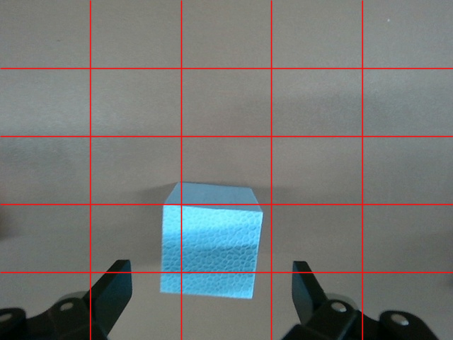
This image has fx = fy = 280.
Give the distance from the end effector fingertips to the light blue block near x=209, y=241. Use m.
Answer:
About 0.021 metres.
